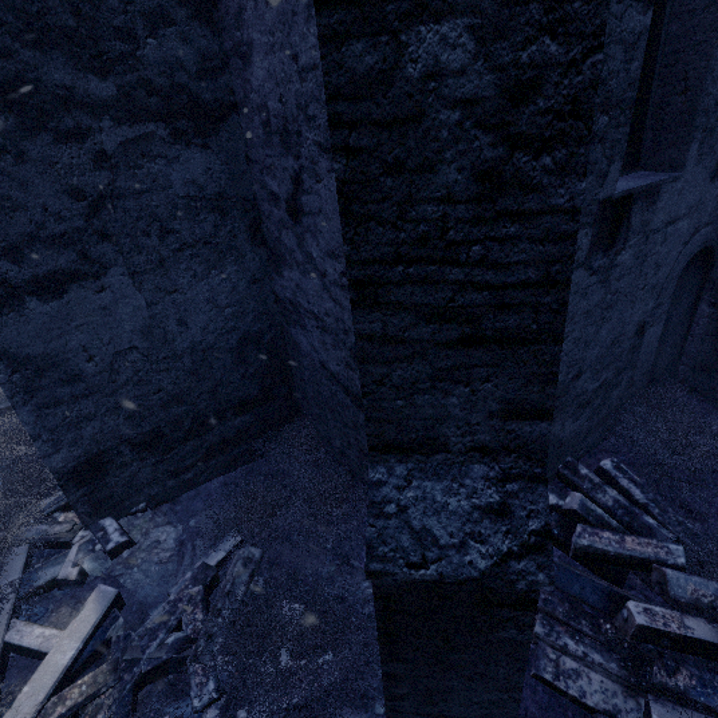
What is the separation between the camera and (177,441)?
4.44 m

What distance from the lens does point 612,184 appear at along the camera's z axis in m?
3.10

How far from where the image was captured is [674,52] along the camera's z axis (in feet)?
11.1

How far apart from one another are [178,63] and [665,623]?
5.25 m

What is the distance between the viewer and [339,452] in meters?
4.53

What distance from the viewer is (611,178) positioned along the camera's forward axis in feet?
10.1

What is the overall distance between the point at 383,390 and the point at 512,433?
45 centimetres

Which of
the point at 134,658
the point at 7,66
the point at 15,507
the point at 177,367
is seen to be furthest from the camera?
the point at 15,507

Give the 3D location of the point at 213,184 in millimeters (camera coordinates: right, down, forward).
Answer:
(-1288, -1547, 3775)

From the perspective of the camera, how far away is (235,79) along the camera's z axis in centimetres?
352

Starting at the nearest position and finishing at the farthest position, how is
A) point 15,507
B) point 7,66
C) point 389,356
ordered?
point 389,356 < point 7,66 < point 15,507

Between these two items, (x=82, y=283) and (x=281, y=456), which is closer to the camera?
(x=82, y=283)

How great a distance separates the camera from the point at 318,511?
13.1 ft

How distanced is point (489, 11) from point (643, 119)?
365 centimetres

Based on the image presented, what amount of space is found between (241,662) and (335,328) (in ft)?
8.31

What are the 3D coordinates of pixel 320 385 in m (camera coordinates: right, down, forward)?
(-0.39, 0.26, 4.31)

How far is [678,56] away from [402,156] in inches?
150

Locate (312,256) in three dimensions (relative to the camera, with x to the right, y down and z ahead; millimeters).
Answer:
(-374, -827, 3452)

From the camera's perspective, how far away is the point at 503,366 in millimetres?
1307

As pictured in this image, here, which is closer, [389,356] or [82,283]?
[389,356]

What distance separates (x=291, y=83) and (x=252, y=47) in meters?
0.61

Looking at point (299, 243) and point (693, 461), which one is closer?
point (299, 243)

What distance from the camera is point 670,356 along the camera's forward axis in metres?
5.13
